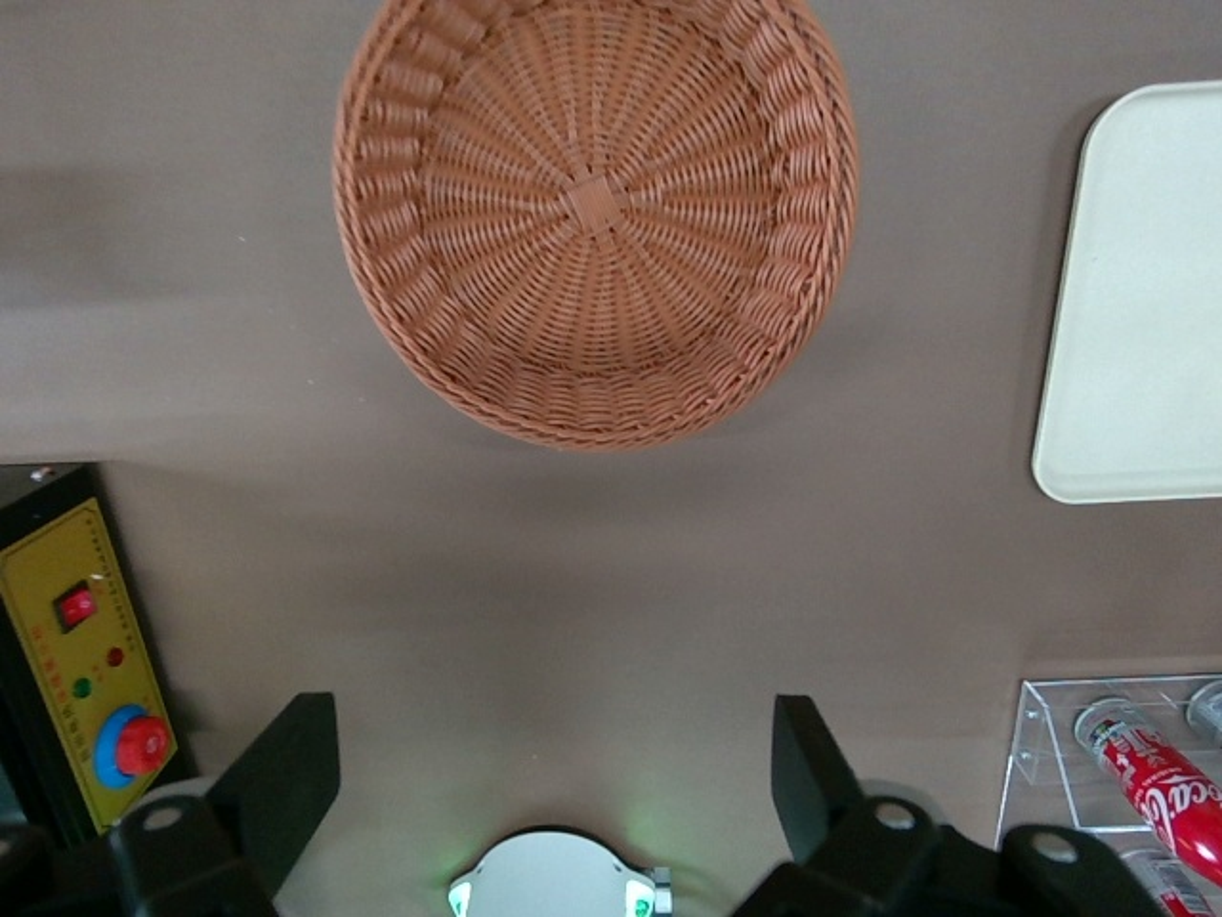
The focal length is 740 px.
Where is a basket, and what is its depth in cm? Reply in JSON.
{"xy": [573, 411], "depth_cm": 47.6}
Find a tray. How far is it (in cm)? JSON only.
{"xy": [1146, 287], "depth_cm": 47.6}
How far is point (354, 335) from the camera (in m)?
0.501
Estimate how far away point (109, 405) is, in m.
0.523
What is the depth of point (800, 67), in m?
0.389
